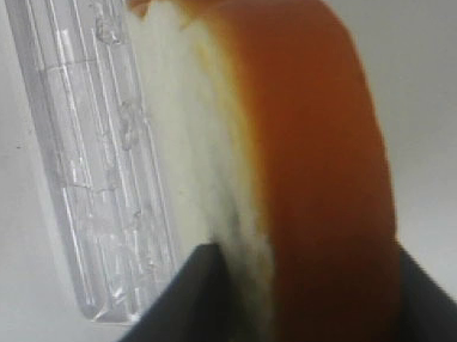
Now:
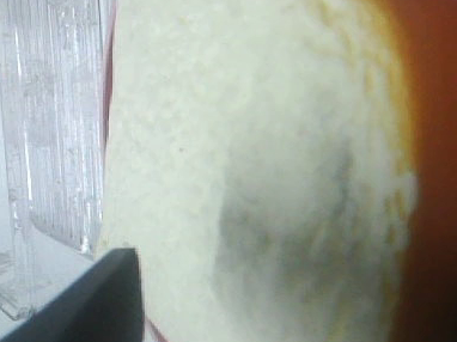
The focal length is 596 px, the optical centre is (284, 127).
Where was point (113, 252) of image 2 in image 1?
on the gripper
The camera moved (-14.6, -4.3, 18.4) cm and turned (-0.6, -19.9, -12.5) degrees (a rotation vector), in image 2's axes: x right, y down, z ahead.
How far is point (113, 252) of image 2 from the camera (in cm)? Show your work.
Same point in image 1: it moves with the camera, so can't triangulate
Estimated depth ≈ 11.3 cm
